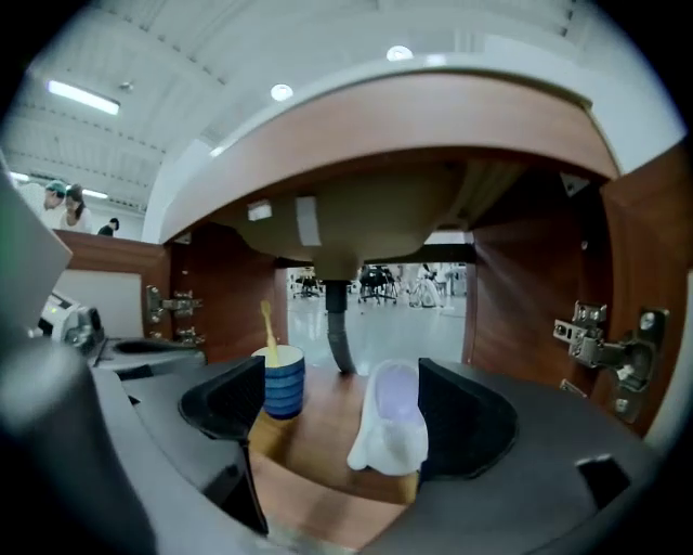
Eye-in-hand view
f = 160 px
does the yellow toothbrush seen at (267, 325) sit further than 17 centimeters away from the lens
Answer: Yes.
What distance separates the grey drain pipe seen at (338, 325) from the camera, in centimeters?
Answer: Roughly 26.3 centimeters.
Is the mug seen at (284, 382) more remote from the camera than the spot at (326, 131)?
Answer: Yes.
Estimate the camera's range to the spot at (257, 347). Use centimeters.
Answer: Roughly 41.2 centimeters.
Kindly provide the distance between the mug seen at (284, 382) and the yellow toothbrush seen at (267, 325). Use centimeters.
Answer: Roughly 9.9 centimeters.
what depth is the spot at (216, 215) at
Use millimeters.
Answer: Roughly 126 millimeters.
